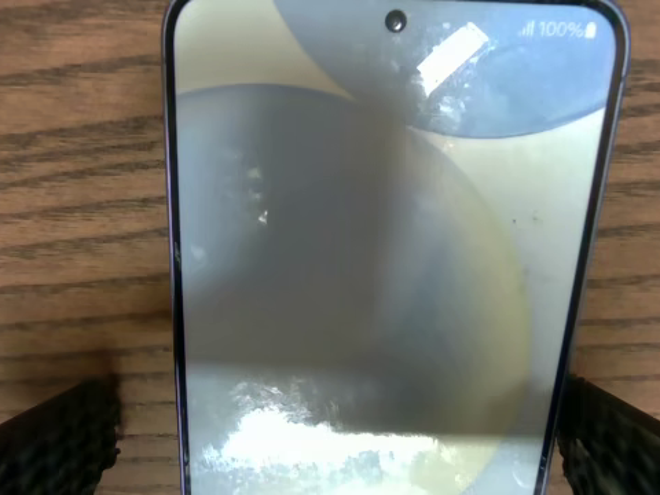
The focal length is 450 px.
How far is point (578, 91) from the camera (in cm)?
7.2
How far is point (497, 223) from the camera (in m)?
0.078
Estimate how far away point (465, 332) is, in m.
0.083
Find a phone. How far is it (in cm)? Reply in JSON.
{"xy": [392, 125], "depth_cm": 7.4}
